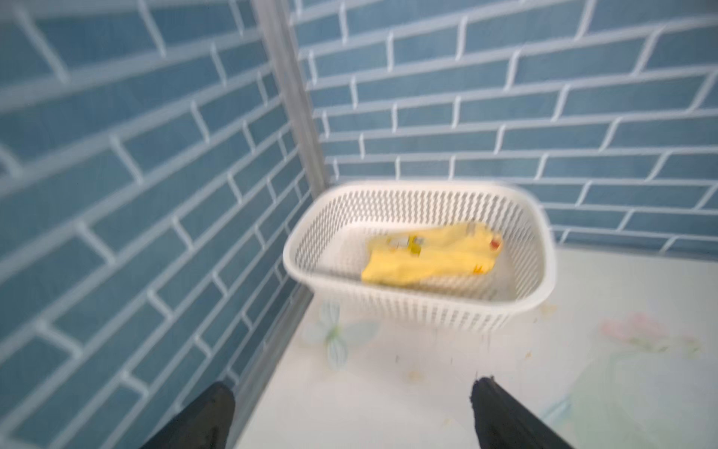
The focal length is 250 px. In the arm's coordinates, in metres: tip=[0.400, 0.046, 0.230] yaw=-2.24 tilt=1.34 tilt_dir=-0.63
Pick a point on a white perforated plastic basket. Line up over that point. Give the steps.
White perforated plastic basket: pixel (427, 314)
Going straight down, the gripper lands: below the picture
Offset right in the picture ≈ 0.065 m
Offset up in the picture ≈ 0.148 m
Picture right, in the arm's axes = (cos(yaw), sin(yaw)) = (cos(-2.24), sin(-2.24)) = (-0.620, -0.784)
Picture up, in the arm's axes = (-sin(yaw), cos(yaw)) = (0.784, -0.620)
Move = offset right × picture right + offset up × picture up = 0.065 × (-0.620, -0.784) + 0.148 × (0.784, -0.620) = (0.076, -0.143) m
Goal = tip + move = (0.400, 0.046) + (0.076, -0.143) = (0.476, -0.097) m
Length of the move = √(0.076² + (-0.143)²) = 0.162 m
Lined up before the move (within 0.02 m)? 0.162 ≥ 0.02, so no
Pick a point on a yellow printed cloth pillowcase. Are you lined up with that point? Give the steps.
Yellow printed cloth pillowcase: pixel (427, 256)
Going straight down, the gripper lands: below the picture
Offset right in the picture ≈ 0.081 m
Offset up in the picture ≈ 0.223 m
Picture right, in the arm's axes = (cos(yaw), sin(yaw)) = (cos(-2.24), sin(-2.24)) = (-0.620, -0.784)
Picture up, in the arm's axes = (-sin(yaw), cos(yaw)) = (0.784, -0.620)
Move = offset right × picture right + offset up × picture up = 0.081 × (-0.620, -0.784) + 0.223 × (0.784, -0.620) = (0.125, -0.202) m
Goal = tip + move = (0.400, 0.046) + (0.125, -0.202) = (0.525, -0.156) m
Length of the move = √(0.125² + (-0.202)²) = 0.238 m
Lined up (within 0.02 m)? 0.238 ≥ 0.02, so no
